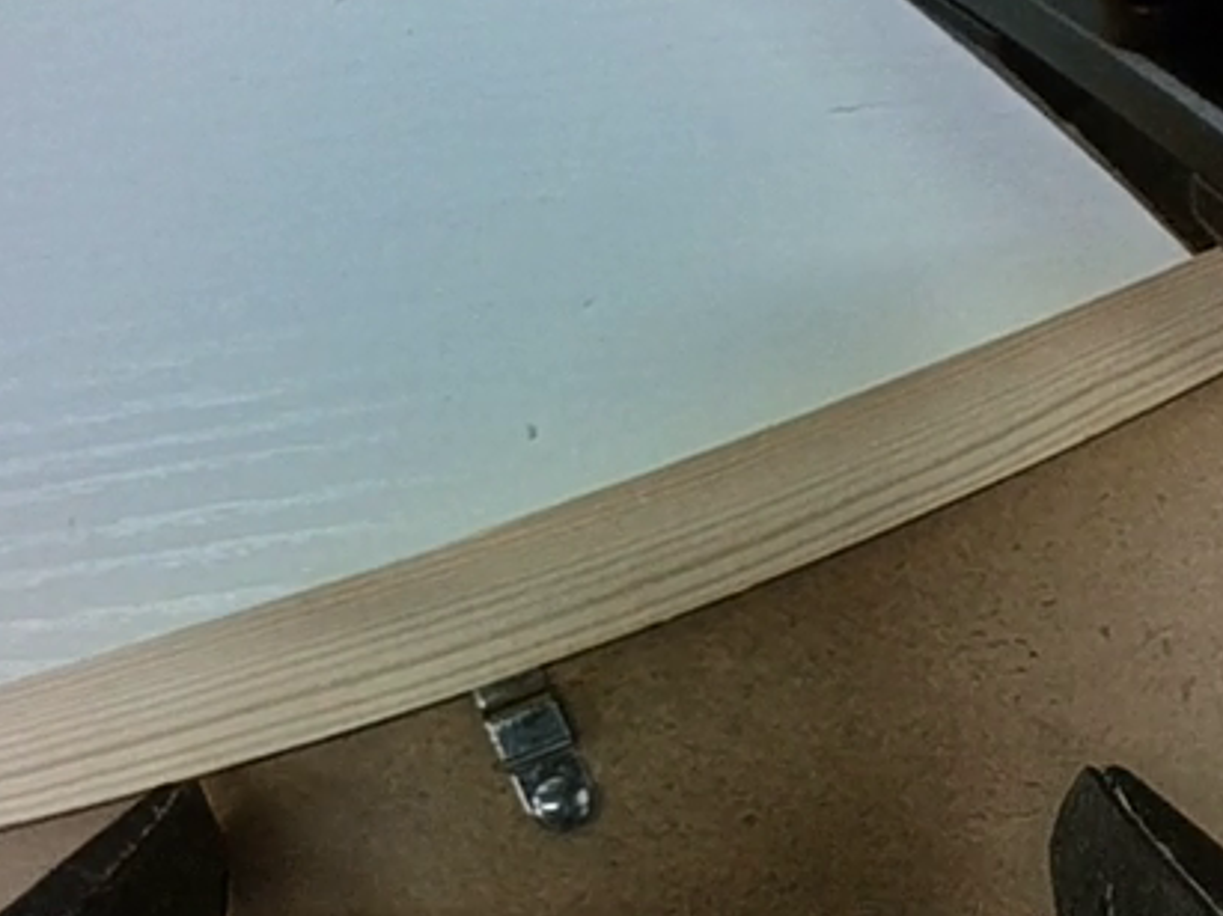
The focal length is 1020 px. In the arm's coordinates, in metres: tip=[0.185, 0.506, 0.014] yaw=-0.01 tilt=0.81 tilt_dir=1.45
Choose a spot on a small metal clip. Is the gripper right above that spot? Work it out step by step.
Small metal clip: at (537, 753)
Where the gripper would land: (620, 830)
Error right in the picture ≈ -0.010 m
Error up in the picture ≈ 0.010 m
Picture right, in the arm's axes = (cos(yaw), sin(yaw)) = (cos(-0.01), sin(-0.01)) = (1.000, -0.010)
Picture up, in the arm's axes = (-sin(yaw), cos(yaw)) = (0.010, 1.000)
Move = error right × picture right + error up × picture up = -0.010 × (1.000, -0.010) + 0.010 × (0.010, 1.000) = (-0.010, 0.010) m
Target = tip + move = (0.185, 0.506) + (-0.010, 0.010) = (0.175, 0.516) m
Distance to move = √((-0.010)² + 0.010²) = 0.014 m
Lined up (within 0.02 m)? 0.014 < 0.02, so yes
